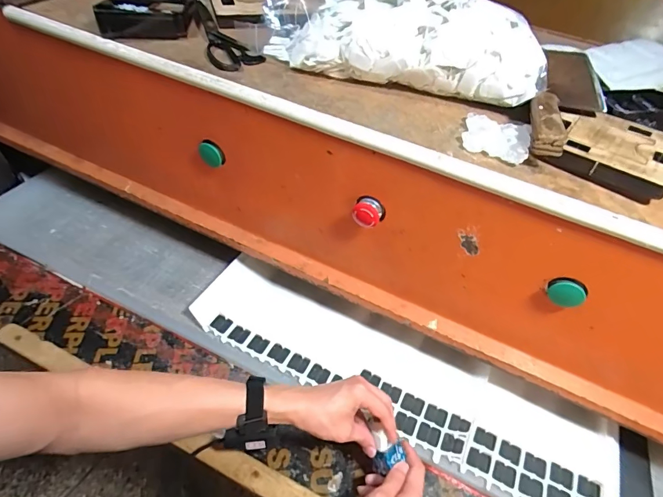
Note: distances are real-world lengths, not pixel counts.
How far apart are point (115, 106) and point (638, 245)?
2.447 feet

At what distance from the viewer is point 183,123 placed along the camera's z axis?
59.5 cm

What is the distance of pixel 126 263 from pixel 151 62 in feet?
1.296

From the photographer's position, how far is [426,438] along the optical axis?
58.9 centimetres

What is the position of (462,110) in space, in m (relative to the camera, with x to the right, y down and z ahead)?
(0.174, -0.182, 0.521)

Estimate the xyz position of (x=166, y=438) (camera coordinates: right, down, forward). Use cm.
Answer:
(-18.5, 21.4, 45.1)

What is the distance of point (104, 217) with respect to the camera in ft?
2.813

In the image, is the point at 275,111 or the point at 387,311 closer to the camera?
the point at 275,111

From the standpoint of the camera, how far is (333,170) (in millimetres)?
519

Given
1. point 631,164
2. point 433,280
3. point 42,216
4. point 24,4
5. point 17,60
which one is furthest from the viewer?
point 42,216

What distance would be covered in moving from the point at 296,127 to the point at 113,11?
0.318 m

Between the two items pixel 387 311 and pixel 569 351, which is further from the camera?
pixel 387 311

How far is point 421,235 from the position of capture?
0.523m

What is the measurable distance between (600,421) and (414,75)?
600mm

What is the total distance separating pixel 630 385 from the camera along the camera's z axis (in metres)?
0.513

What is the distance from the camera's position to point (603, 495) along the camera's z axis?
1.777ft

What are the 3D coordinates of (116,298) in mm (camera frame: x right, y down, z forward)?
(-393, 93, 747)

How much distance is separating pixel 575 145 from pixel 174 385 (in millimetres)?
536

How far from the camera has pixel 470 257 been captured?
0.506m

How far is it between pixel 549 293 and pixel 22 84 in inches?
36.67

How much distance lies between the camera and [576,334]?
1.647 feet

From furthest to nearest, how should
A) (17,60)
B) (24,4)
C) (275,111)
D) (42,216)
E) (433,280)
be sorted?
(42,216) → (17,60) → (24,4) → (433,280) → (275,111)

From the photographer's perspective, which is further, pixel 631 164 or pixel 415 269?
pixel 415 269
